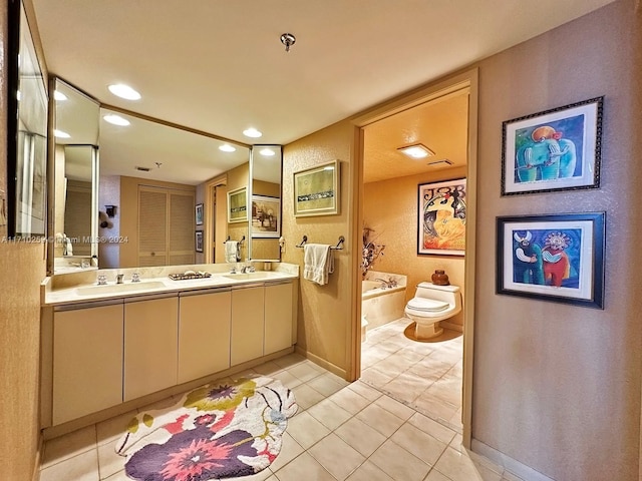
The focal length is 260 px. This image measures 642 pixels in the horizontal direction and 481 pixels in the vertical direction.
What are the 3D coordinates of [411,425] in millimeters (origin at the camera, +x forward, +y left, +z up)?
(1783, -626, -1275)

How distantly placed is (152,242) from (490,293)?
108 inches

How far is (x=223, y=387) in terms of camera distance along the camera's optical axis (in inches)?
86.3

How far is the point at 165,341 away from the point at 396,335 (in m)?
2.66

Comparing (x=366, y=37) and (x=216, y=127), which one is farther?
(x=216, y=127)

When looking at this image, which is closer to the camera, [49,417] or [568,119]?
[568,119]

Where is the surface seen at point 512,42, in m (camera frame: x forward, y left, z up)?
(1.38, -1.02, 1.06)

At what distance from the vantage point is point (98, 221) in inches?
84.1

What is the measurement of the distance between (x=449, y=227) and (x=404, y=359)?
1935 millimetres

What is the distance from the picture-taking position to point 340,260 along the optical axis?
239cm

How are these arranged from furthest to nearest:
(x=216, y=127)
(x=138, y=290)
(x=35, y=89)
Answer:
(x=216, y=127) → (x=138, y=290) → (x=35, y=89)

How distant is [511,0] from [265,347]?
293 cm

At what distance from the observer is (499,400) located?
1.47 metres

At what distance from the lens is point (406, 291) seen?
4113 millimetres

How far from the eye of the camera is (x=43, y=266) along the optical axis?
1668 mm

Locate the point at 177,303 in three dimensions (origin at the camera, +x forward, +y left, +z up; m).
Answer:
(2.05, 1.14, -0.50)

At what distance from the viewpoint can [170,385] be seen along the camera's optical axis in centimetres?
203

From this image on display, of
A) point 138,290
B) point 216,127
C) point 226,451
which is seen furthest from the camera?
point 216,127

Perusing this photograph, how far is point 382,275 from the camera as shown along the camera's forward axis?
4.39 meters

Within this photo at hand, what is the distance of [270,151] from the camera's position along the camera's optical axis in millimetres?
2990

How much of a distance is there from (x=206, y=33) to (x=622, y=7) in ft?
6.27

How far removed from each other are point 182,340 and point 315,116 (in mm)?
2177

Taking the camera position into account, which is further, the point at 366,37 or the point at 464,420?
the point at 464,420
